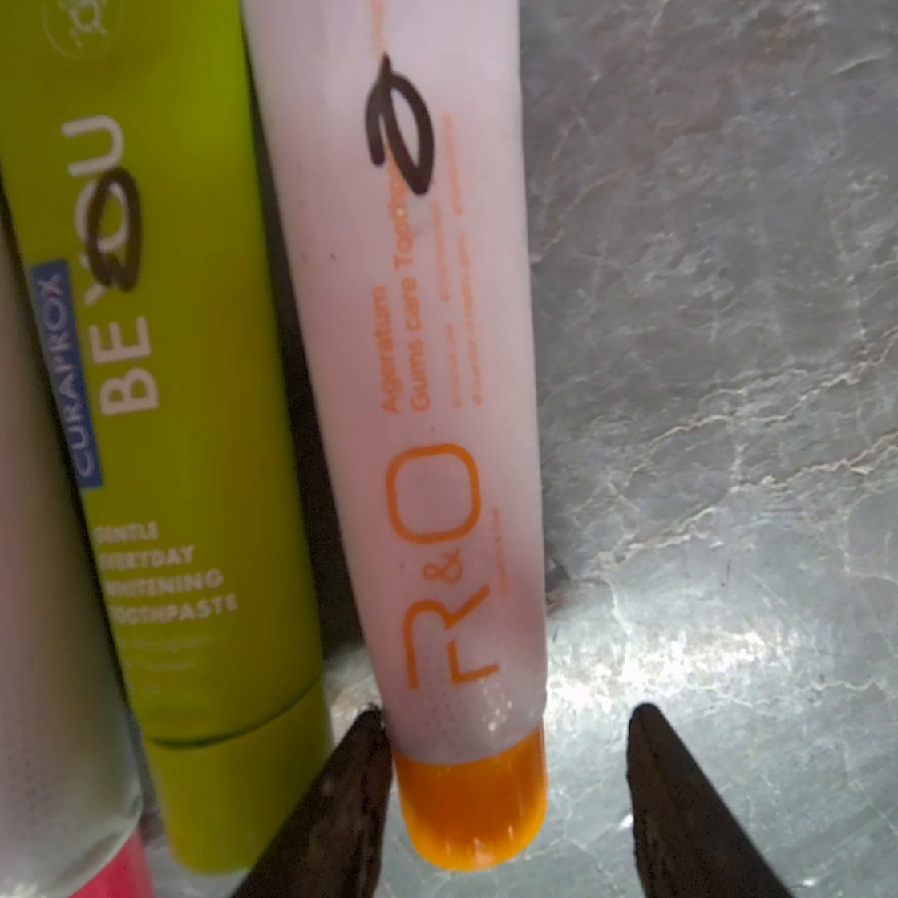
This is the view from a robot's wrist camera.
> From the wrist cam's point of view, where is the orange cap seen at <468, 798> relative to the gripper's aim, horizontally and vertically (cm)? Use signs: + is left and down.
(+0.7, +0.3)
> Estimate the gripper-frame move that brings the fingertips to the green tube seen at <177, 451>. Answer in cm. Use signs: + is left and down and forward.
(+5.0, -4.8, +0.9)
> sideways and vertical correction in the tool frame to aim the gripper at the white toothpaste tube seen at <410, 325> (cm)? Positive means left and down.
(+1.4, -6.5)
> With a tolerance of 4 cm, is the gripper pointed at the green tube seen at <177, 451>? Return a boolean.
false
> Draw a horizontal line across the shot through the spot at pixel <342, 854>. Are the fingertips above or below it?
above
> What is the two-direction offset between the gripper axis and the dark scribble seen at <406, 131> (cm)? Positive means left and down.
(+1.5, -8.9)
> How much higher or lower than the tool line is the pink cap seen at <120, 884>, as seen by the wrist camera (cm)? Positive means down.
+2.4
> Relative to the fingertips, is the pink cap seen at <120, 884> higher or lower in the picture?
lower
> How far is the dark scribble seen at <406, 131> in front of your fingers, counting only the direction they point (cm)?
2.4
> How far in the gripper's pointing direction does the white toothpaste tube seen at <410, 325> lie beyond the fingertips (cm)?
1.4
